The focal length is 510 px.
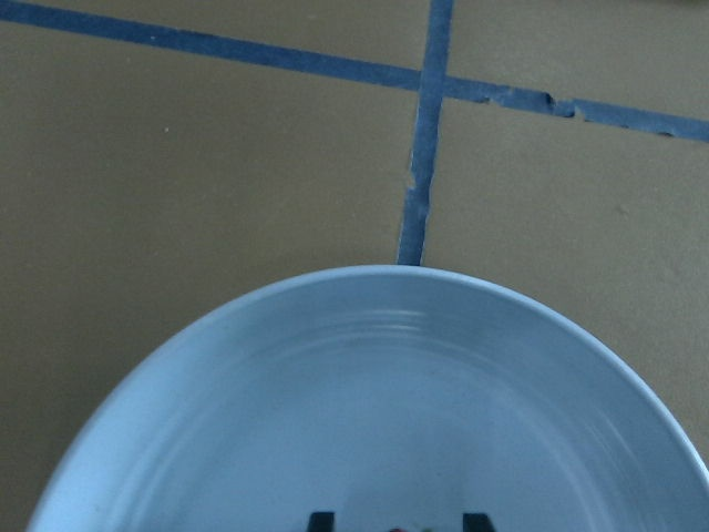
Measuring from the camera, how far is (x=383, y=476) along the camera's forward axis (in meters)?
0.166

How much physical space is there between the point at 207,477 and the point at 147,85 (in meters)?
0.146

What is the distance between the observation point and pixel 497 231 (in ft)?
0.628

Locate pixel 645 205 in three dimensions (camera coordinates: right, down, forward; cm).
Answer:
(11.2, -2.3, 19.8)

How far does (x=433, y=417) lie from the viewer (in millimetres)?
172

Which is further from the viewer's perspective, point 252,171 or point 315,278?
point 252,171

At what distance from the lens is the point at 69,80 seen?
0.198 metres

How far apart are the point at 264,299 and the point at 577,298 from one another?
11.2 cm

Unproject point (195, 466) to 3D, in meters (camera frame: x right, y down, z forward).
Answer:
(-0.051, 0.064, 0.162)

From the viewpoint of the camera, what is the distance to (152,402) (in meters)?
0.154

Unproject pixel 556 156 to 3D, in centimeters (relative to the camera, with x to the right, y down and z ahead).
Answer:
(7.9, -4.2, 20.1)

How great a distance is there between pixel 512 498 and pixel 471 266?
7.9 cm

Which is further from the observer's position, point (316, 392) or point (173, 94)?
point (173, 94)

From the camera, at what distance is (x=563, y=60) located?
21.3cm

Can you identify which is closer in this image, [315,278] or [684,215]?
[315,278]

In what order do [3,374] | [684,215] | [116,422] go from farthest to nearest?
[684,215], [3,374], [116,422]

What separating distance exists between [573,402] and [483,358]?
0.032 m

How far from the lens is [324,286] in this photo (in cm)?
16.3

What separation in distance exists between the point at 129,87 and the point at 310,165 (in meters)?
0.078

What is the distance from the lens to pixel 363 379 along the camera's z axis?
17.3cm

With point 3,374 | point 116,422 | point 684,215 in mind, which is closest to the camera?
point 116,422

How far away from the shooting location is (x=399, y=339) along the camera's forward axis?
174 millimetres
